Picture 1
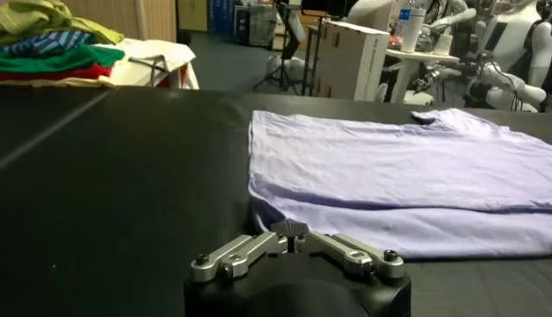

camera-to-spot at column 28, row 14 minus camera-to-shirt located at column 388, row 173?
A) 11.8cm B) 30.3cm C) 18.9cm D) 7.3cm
C
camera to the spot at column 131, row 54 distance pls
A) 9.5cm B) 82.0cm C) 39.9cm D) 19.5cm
B
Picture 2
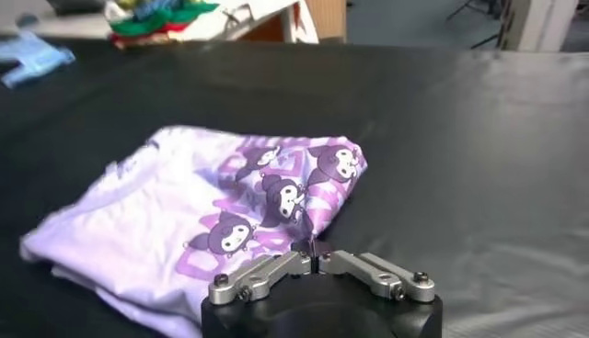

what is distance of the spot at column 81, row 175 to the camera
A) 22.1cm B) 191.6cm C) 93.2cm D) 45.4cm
D
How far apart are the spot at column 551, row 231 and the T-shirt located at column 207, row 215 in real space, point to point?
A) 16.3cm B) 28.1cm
B
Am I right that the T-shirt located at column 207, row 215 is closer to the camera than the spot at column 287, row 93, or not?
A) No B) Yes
B
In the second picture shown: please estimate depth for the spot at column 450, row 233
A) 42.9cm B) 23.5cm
B
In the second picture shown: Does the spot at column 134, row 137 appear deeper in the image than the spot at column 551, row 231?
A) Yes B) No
A
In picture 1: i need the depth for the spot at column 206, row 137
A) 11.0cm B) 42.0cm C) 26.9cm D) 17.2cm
B
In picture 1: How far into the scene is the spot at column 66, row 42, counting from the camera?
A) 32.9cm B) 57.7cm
B
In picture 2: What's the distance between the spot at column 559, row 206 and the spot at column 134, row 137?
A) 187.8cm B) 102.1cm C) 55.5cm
C
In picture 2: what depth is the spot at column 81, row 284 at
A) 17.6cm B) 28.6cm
B
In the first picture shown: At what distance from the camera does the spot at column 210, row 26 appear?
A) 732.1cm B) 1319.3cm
A
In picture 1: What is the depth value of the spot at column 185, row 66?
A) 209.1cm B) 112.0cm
B
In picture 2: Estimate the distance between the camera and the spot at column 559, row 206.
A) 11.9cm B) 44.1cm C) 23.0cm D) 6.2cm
C
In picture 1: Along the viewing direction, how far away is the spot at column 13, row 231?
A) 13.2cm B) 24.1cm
B
